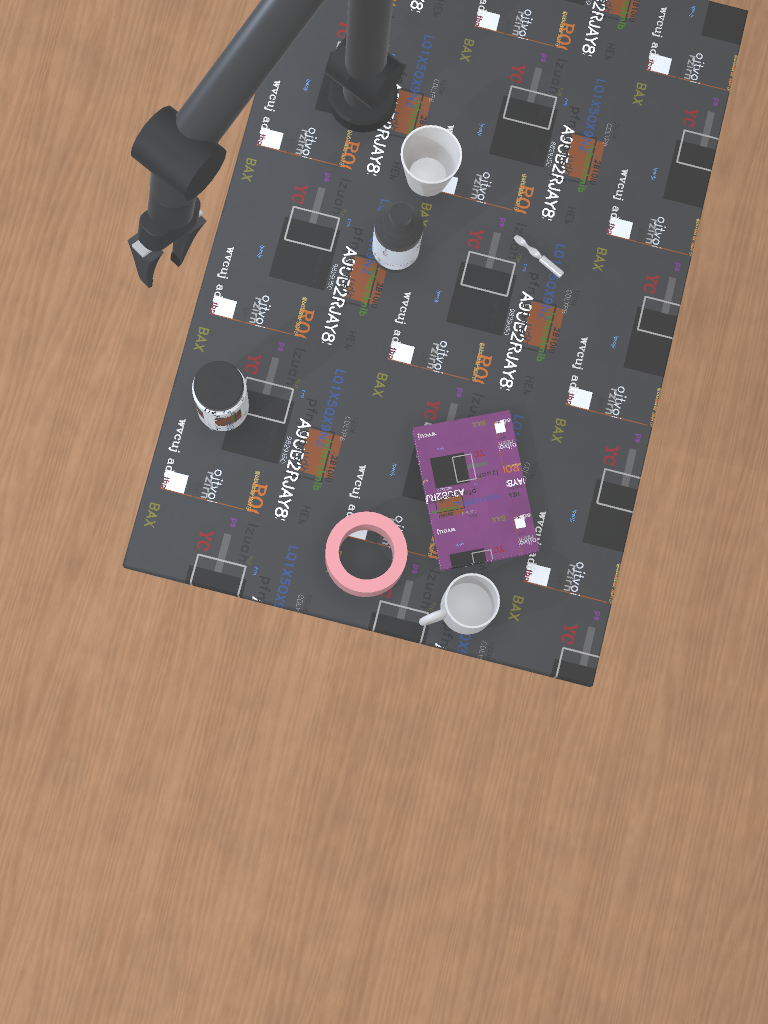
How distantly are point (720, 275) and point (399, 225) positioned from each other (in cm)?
119.9

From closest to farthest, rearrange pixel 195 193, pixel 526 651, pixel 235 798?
pixel 195 193 → pixel 526 651 → pixel 235 798

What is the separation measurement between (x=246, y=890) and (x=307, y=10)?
171.7cm

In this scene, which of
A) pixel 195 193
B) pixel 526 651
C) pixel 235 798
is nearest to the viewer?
pixel 195 193

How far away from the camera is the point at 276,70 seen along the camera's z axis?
8.523 feet

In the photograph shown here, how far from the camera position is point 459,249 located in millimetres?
2563

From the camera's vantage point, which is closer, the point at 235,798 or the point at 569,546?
the point at 569,546

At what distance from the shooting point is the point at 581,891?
10.554 feet

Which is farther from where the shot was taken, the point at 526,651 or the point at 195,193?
the point at 526,651

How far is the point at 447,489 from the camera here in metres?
2.482

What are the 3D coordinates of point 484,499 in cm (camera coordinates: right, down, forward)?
(14.0, -1.7, 248.2)

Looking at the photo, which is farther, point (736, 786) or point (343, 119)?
point (736, 786)

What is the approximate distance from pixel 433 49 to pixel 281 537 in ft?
2.477

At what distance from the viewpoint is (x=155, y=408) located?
3336 mm

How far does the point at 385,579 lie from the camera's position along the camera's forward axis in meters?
2.428

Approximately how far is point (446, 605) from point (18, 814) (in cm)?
116.8

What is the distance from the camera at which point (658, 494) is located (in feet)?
10.986

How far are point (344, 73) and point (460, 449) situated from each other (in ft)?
1.778

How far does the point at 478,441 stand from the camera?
2496 mm

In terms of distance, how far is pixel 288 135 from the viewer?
2.581 m

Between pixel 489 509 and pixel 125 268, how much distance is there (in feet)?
3.914

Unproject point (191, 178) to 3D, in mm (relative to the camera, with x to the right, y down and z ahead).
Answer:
(-220, -382, 2046)

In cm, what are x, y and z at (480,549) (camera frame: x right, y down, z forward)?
(13.3, 5.2, 247.0)
